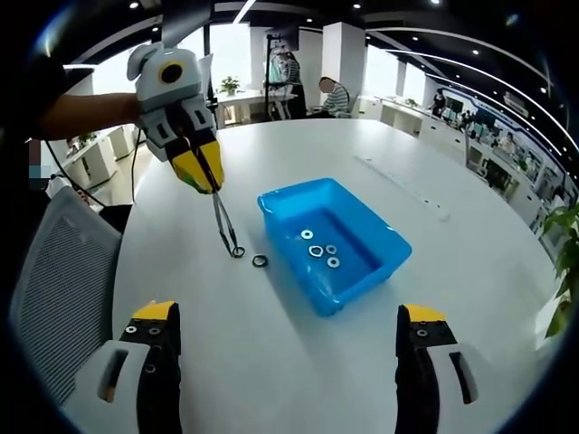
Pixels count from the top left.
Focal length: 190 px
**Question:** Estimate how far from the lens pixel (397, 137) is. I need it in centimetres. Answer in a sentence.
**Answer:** The camera is separated from pixel (397, 137) by 72.0 centimetres.

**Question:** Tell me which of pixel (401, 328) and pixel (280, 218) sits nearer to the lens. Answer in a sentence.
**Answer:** Between pixel (280, 218) and pixel (401, 328), the nearer to the camera turns out to be pixel (401, 328).

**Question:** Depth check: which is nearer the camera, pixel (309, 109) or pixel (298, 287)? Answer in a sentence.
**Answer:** In the comparison between pixel (309, 109) and pixel (298, 287), the closer to the camera is pixel (298, 287).

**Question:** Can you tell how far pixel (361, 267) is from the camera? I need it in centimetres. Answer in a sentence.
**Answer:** The range from the camera to pixel (361, 267) is 22.5 centimetres.

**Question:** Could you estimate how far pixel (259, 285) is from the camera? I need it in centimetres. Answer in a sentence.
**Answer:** The camera sees pixel (259, 285) at a depth of 20.7 centimetres.

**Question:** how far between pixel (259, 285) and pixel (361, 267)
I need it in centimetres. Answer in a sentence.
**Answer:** The real-world distance between pixel (259, 285) and pixel (361, 267) is approximately 12.7 centimetres.

